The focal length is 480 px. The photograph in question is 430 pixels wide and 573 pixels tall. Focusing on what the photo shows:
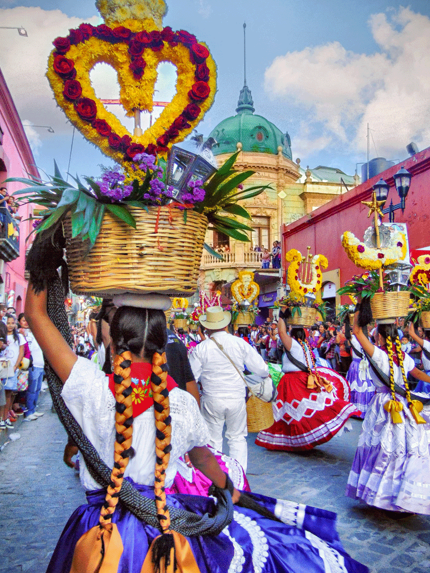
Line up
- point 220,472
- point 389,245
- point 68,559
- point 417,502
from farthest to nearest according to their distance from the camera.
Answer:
point 389,245 > point 417,502 > point 220,472 > point 68,559

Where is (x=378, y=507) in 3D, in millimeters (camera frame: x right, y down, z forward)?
(1569, 2117, 4570)

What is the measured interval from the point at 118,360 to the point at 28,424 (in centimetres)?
900

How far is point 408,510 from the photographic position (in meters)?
4.23

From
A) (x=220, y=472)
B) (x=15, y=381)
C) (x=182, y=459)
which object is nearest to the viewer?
(x=220, y=472)

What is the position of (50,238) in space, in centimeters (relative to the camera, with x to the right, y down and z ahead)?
(-70, -21, 203)

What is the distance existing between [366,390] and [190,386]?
6319 mm

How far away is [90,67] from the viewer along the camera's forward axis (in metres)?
2.37

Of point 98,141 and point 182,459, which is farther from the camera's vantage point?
point 182,459

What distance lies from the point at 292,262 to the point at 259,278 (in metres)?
20.2

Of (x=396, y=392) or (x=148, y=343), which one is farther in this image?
(x=396, y=392)

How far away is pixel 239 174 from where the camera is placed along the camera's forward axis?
2163 mm

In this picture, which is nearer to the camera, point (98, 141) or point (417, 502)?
point (98, 141)

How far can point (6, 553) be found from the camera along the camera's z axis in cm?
400

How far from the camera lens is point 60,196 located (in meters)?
2.05

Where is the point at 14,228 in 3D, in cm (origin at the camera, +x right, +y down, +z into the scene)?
(-612, -178, 1466)

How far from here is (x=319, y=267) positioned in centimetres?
821

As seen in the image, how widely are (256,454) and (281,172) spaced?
25.4m

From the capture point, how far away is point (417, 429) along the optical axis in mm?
4560

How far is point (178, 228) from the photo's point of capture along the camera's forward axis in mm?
1968

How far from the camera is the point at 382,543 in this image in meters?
4.13

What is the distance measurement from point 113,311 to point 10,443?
222 inches

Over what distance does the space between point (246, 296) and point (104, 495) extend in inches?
306
